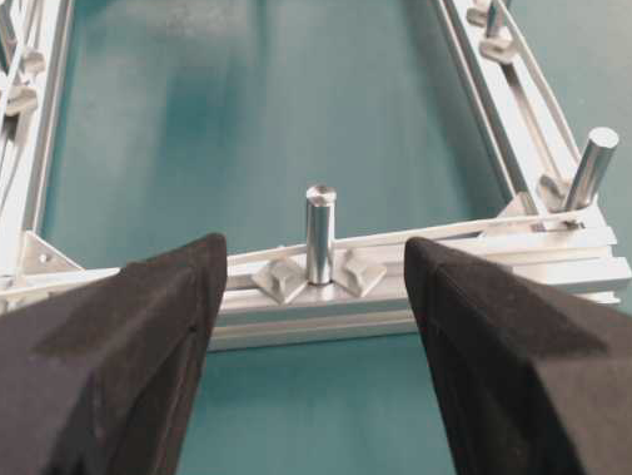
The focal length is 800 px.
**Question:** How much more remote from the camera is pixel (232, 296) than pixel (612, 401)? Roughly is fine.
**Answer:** 26 centimetres

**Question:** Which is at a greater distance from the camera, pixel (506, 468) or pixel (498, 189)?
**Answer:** Pixel (498, 189)

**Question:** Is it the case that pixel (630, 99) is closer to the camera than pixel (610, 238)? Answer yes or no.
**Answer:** No

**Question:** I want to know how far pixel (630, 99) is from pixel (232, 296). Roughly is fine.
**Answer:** 29 centimetres

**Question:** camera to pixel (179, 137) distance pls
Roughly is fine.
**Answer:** 46 centimetres

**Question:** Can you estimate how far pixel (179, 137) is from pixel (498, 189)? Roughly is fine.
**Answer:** 18 centimetres

